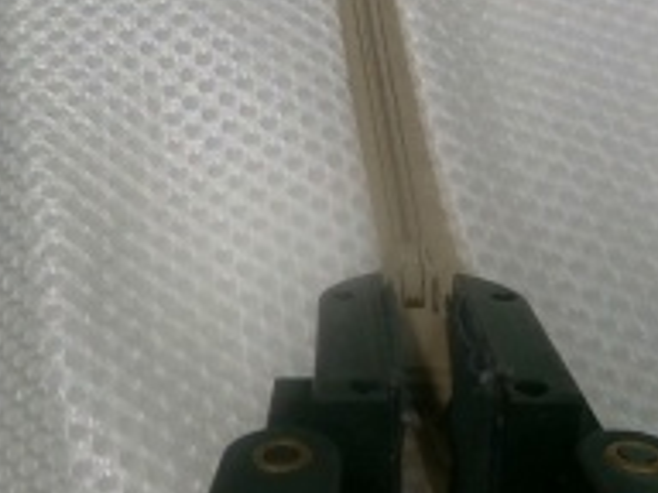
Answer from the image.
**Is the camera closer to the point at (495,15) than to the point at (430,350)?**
no

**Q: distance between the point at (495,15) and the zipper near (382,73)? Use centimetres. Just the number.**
3.5

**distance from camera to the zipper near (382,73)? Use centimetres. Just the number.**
13.0

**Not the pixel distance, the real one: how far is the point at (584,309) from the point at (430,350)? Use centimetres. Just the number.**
3.5

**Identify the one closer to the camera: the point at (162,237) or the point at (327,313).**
point at (327,313)

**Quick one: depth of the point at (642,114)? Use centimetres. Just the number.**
14.2

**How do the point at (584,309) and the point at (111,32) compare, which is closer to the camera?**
point at (584,309)

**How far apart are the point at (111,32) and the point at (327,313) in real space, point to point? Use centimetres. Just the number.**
8.4

